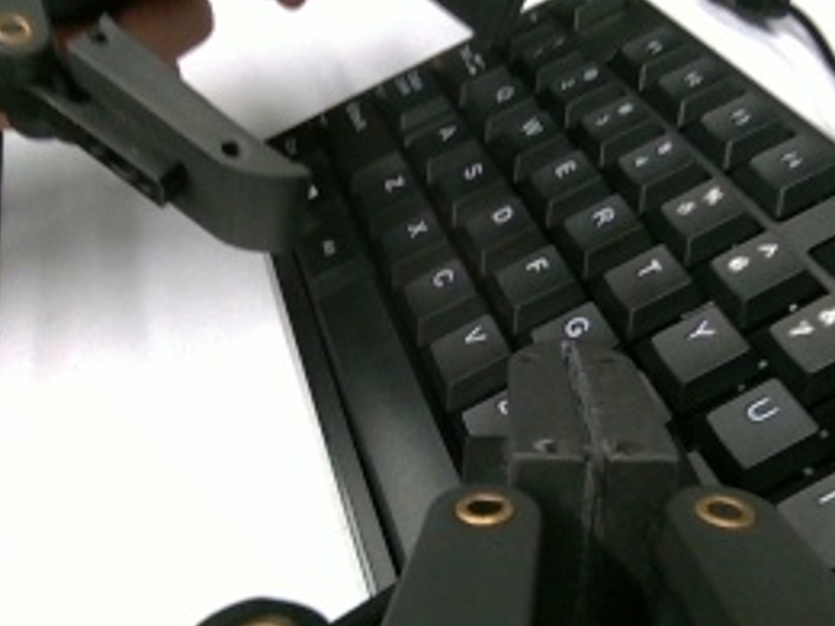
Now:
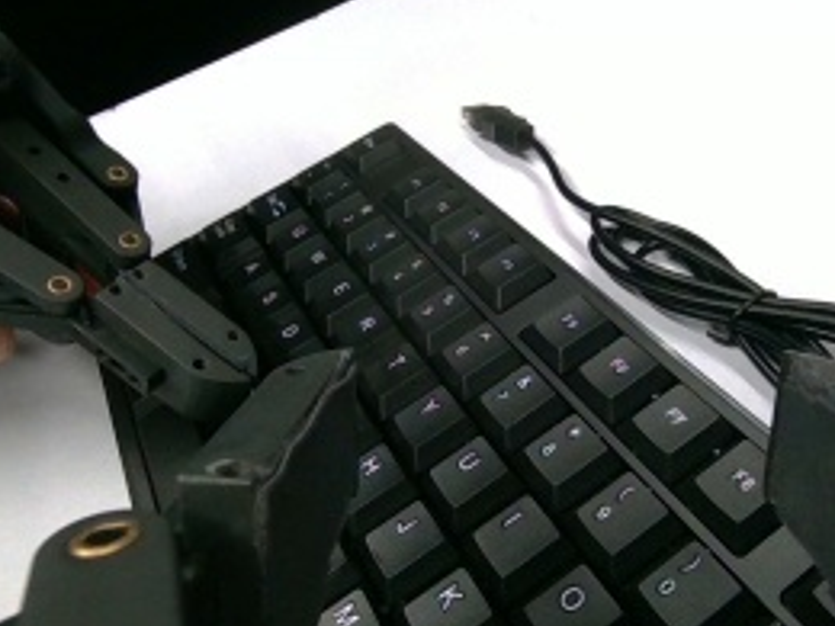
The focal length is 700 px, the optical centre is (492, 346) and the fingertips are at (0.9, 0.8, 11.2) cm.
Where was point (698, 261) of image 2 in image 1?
out of view
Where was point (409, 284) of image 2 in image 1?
[655, 172]
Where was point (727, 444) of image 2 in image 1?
out of view
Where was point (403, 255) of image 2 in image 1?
[644, 134]
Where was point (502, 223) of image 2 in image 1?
[773, 106]
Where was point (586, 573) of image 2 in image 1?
out of view
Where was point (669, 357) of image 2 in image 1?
out of view
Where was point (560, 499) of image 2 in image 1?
out of view
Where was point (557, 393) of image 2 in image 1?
out of view
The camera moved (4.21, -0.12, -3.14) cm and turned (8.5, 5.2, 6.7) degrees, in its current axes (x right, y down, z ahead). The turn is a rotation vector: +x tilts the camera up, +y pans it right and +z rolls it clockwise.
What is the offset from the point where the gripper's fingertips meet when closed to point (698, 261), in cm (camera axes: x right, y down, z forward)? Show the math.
Match in image 1: out of view, so can't triangulate
Depth by eye ≈ 19.1 cm
Right of the camera = (x − centre x) × depth / focal length = (698 − 492) × 19.1 / 700 = 5.6 cm
Down from the camera = (y − centre y) × depth / focal length = (261 − 346) × 19.1 / 700 = -2.3 cm
From the fingertips = (right, down, depth) − fingertips = (5.6, -2.3, 19.1) − (0.9, 0.8, 11.2) = (4.7, -3.1, 7.9) cm
Would the fingertips close on that exact spot? no
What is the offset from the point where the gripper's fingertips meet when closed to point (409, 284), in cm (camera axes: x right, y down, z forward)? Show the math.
Match in image 1: (655, 172)
Lens distortion: small
Without the rotation = (655, 172) rotated by (-8.5, -5.2, -6.7) degrees = (571, 267)
Disparity in x = 571 − 409 = 162 px
Pixels from centre = 571 − 492 = 79 px
Depth = (focal length × move right − pixels from centre × move ahead) / disparity = (700 × 4.21 − 79 × (-3.14)) / 162 = (2947 − (-248.06)) / 162 = 3195.06 / 162 = 19.7 cm
Right of the camera = (x − centre x) × depth / focal length = (409 − 492) × 19.7 / 700 = -2.3 cm
Down from the camera = (y − centre y) × depth / focal length = (284 − 346) × 19.7 / 700 = -1.7 cm
From the fingertips = (right, down, depth) − fingertips = (-2.3, -1.7, 19.7) − (0.9, 0.8, 11.2) = (-3.2, -2.5, 8.5) cm
Would the fingertips close on that exact spot? no
